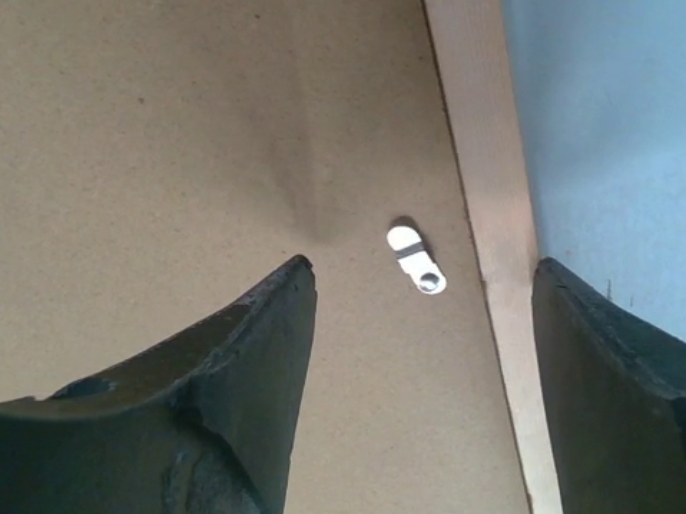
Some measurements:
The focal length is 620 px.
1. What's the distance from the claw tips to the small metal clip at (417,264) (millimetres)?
17 mm
